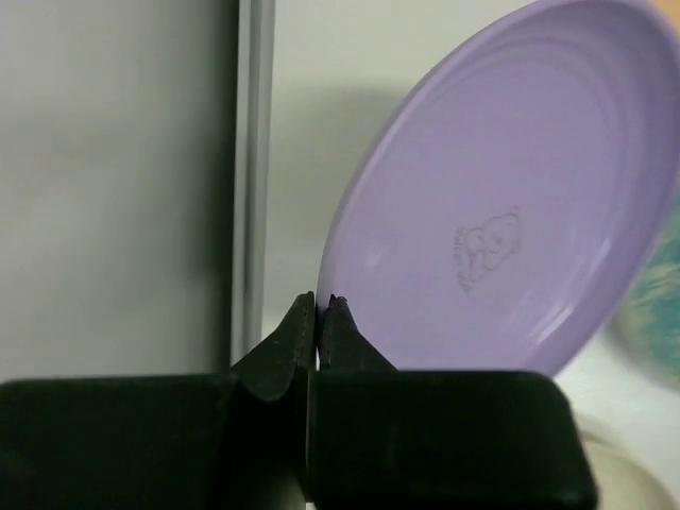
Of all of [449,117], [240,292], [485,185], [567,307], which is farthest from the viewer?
[240,292]

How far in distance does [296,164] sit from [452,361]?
19.6 cm

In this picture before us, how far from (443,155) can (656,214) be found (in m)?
0.121

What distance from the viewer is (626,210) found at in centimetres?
19.1

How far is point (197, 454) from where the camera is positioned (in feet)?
0.109

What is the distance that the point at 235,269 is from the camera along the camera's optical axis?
367 mm

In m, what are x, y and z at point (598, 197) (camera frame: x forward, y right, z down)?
(0.184, 0.113, -0.026)

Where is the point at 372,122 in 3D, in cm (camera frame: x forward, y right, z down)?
(30.8, 2.1, -9.8)

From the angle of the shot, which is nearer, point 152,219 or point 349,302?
point 349,302

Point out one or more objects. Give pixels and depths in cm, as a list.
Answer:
- lavender plate (498, 213): 16.8 cm

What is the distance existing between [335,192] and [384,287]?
0.177 metres

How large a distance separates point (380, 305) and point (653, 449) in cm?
33.5

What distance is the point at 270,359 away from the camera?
89mm

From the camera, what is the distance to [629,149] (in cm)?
17.5

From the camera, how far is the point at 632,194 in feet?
0.616

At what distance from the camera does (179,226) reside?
33.4 centimetres

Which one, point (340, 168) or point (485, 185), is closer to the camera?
point (485, 185)

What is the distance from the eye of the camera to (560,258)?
193 millimetres
